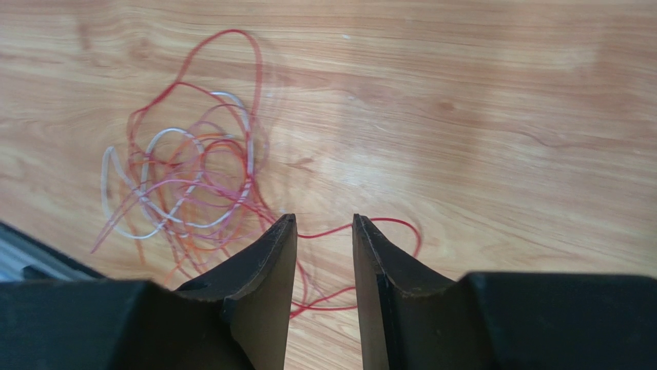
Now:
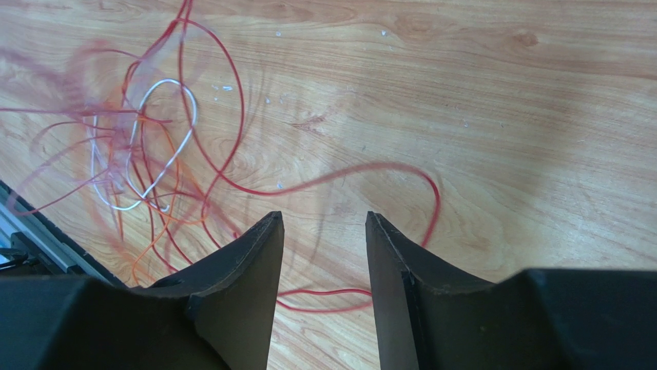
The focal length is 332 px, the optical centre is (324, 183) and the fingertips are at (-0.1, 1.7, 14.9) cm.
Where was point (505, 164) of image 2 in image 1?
[442, 188]
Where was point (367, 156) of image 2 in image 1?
[348, 186]
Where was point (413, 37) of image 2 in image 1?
[372, 101]
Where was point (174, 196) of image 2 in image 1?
[190, 224]
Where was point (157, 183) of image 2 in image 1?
[173, 214]
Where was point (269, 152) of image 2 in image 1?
[271, 185]
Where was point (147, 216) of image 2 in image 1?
[166, 241]
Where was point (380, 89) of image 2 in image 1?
[352, 137]
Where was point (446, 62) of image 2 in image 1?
[396, 119]
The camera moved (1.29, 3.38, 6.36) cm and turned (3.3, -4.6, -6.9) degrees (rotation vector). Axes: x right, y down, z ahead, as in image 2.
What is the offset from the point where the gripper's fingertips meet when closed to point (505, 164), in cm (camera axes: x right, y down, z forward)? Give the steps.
In image 1: (442, 188)
Lens distortion: small
Corrected for the turn = (442, 188) rotated by (-3.3, 4.6, 6.9) degrees = (471, 224)
Parallax in y = 224 − 164 = 60 px
Pixels from centre = 224 − 183 = 41 px
Depth = (focal length × move down − pixels from centre × move ahead) / parallax = (332 × 3.38 − 41 × 6.36) / 60 = (1122.16 − 260.76) / 60 = 861.4 / 60 = 14.4 cm
Right of the camera = (x − centre x) × depth / focal length = (505 − 324) × 14.4 / 332 = 7.9 cm
Down from the camera = (y − centre y) × depth / focal length = (164 − 183) × 14.4 / 332 = -0.8 cm
Offset = (right, down, depth) − fingertips = (7.9, -0.8, 14.4) − (-0.1, 1.7, 14.9) = (8.0, -2.5, -0.5) cm
Between the fingers? no
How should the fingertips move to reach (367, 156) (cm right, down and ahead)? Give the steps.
In image 1: (348, 186)
Lens distortion: small
Corrected for the turn = (348, 186) rotated by (-3.3, 4.6, 6.9) degrees = (373, 210)
Parallax in y = 210 − 156 = 54 px
Pixels from centre = 210 − 183 = 27 px
Depth = (focal length × move down − pixels from centre × move ahead) / parallax = (332 × 3.38 − 27 × 6.36) / 54 = (1122.16 − 171.72) / 54 = 950.44 / 54 = 17.6 cm
Right of the camera = (x − centre x) × depth / focal length = (367 − 324) × 17.6 / 332 = 2.3 cm
Down from the camera = (y − centre y) × depth / focal length = (156 − 183) × 17.6 / 332 = -1.4 cm
Offset = (right, down, depth) − fingertips = (2.3, -1.4, 17.6) − (-0.1, 1.7, 14.9) = (2.4, -3.1, 2.7) cm
Between the fingers? no
